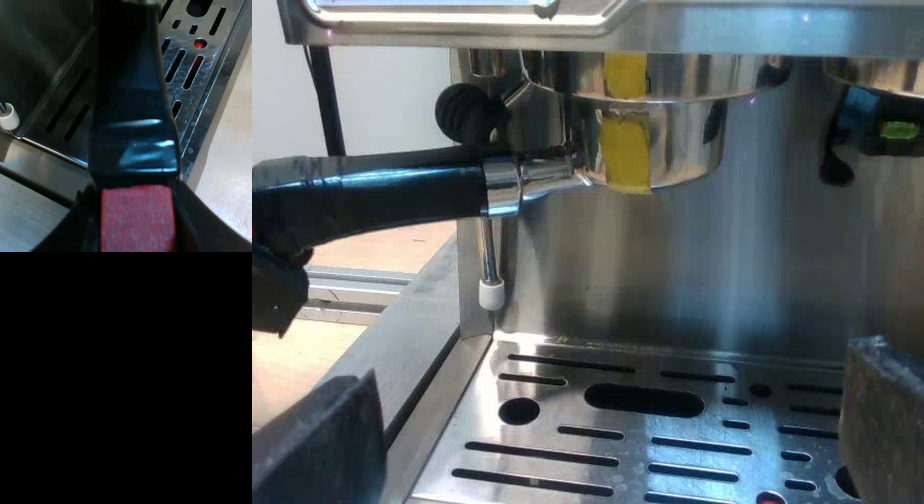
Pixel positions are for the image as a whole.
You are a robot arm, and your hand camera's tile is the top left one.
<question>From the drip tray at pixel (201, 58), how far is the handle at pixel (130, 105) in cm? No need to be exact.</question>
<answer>19 cm.</answer>
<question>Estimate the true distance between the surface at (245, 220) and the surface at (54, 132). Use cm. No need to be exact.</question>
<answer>17 cm.</answer>
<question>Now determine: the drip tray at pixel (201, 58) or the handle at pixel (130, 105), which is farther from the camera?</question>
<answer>The drip tray.</answer>
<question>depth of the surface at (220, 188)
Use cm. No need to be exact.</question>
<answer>27 cm.</answer>
